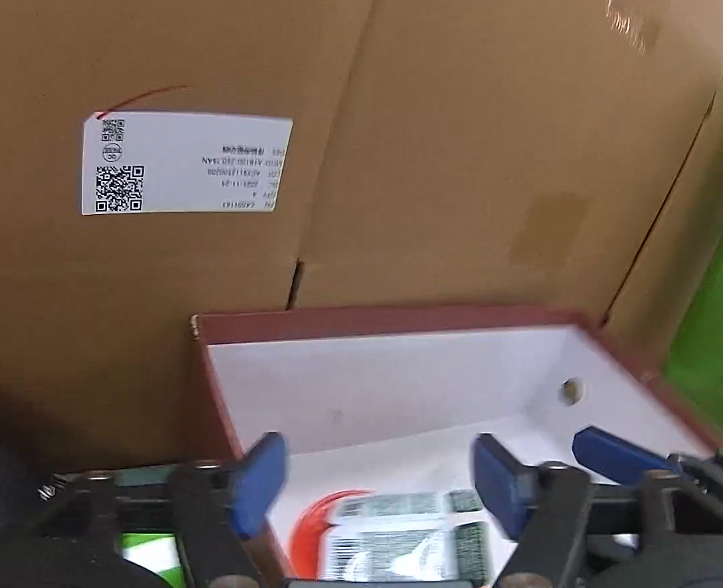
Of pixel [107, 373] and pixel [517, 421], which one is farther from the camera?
Pixel [517, 421] is deeper.
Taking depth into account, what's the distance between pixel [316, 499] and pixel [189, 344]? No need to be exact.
Approximately 11 centimeters.
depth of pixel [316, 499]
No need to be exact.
About 25 centimeters from the camera.
